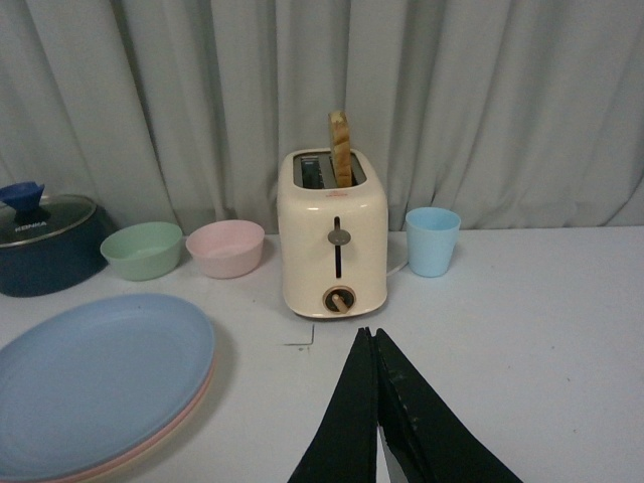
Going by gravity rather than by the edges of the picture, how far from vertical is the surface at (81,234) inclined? 1 deg
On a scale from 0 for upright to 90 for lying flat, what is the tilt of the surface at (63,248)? 4 deg
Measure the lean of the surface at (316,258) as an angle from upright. 2 deg
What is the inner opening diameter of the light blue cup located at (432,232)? 2.8 inches
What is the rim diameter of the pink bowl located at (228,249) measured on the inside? 4.3 inches
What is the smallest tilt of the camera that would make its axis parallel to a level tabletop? 29 deg
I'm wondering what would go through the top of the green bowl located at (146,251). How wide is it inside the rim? 4.2 inches
